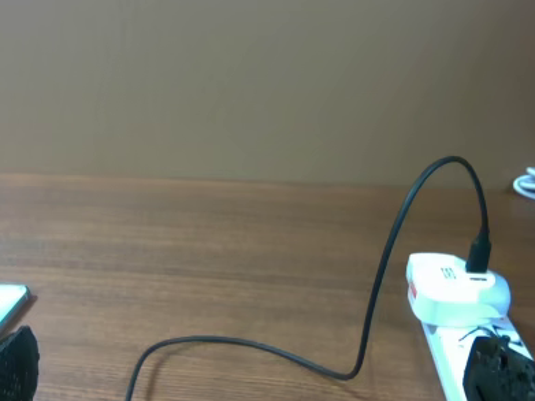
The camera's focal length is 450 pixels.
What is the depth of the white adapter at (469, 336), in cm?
34.9
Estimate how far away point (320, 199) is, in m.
0.601
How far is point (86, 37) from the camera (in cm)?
58.3
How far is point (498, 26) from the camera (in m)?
0.541
